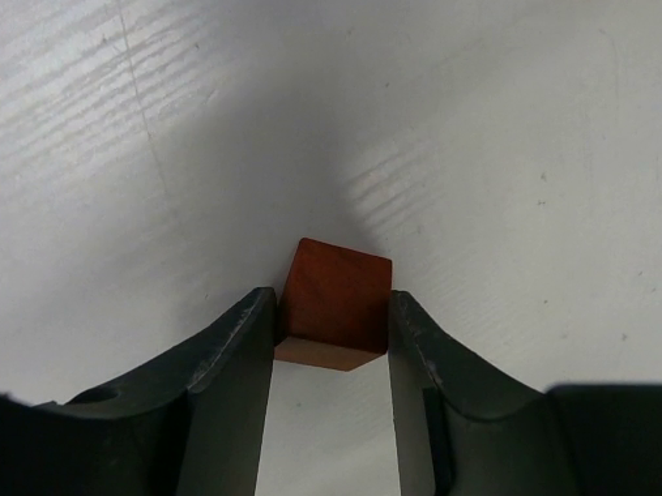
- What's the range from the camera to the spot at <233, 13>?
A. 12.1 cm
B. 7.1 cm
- A. 12.1 cm
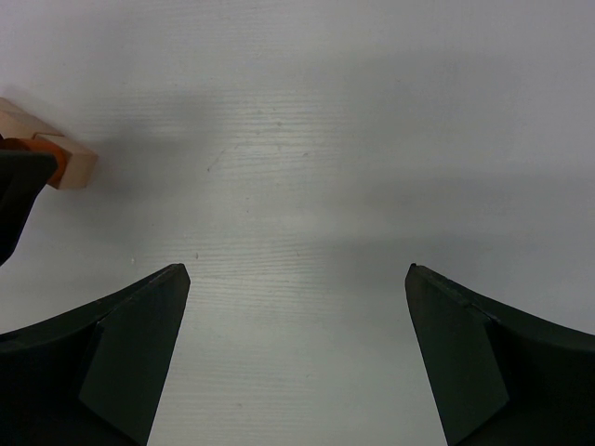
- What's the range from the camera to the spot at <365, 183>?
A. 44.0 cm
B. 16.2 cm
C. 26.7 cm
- C. 26.7 cm
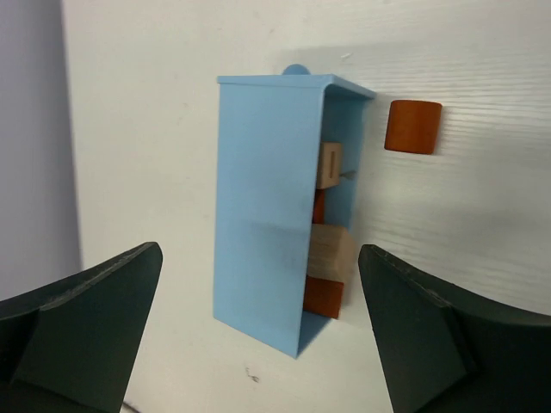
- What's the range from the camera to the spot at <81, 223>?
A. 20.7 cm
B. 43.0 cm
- B. 43.0 cm
